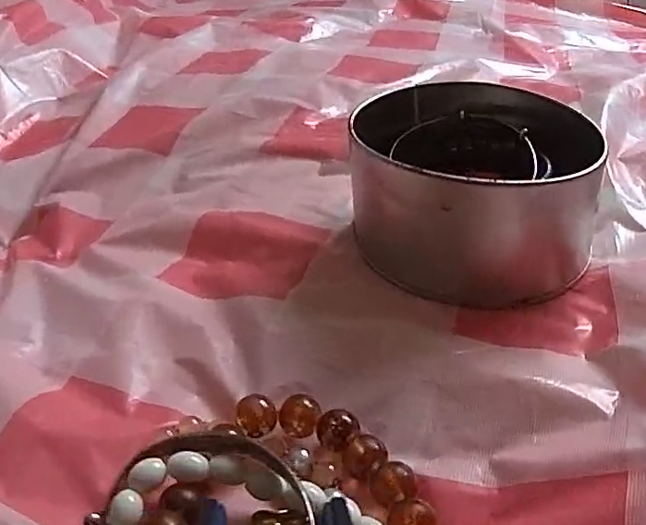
Estimate the distance that separates pixel (368, 113) and pixel (582, 85). Use inches.
Answer:
About 8.3 inches
which one closer to camera, pixel (377, 338) or pixel (423, 505)?
Answer:
Pixel (423, 505)
Checking: how far is pixel (582, 85) from my camera right now? Use inches.
Answer:
About 13.8 inches
farther from camera: pixel (621, 152) than pixel (597, 376)? Write 1 for yes and 0 for no.
Answer:
1
Which is closer: pixel (298, 483), pixel (368, 113)?
Answer:
Pixel (298, 483)
